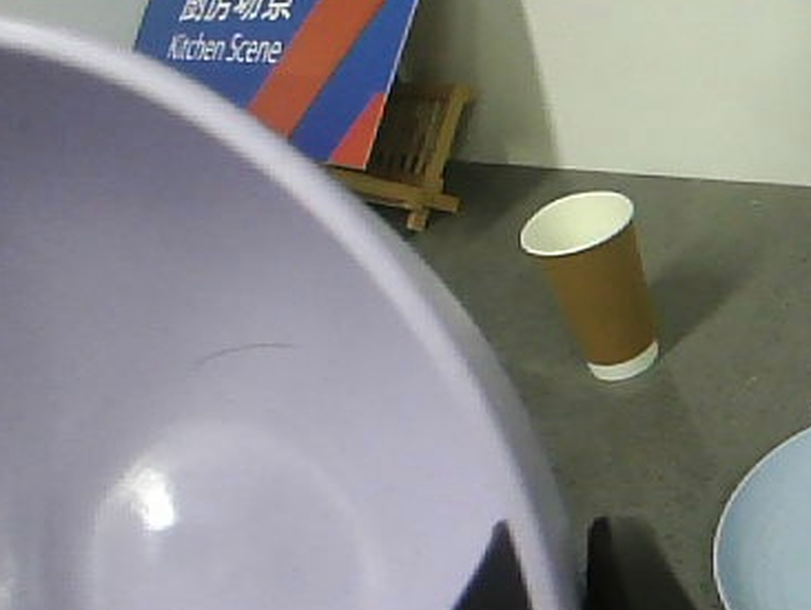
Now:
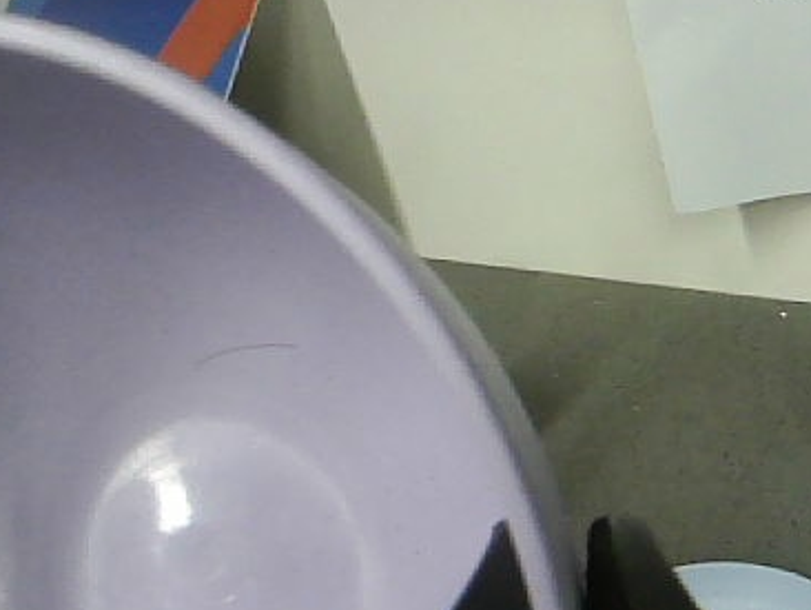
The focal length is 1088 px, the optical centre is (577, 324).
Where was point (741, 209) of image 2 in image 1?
out of view
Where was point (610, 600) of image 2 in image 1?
on the gripper
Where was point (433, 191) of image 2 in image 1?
[590, 102]
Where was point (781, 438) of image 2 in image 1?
out of view
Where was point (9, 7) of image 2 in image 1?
out of view
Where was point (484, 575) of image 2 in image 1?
on the gripper
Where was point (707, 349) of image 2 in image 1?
out of view
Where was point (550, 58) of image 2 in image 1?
out of view
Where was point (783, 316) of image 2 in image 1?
out of view
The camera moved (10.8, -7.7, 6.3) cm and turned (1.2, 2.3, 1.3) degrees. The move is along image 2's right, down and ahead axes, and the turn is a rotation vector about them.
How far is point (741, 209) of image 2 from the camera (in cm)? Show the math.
In image 1: out of view, so can't triangulate
Estimated depth: about 86.2 cm
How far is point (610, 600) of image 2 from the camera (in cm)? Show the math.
In image 1: it moves with the camera, so can't triangulate
Estimated depth: about 9.6 cm
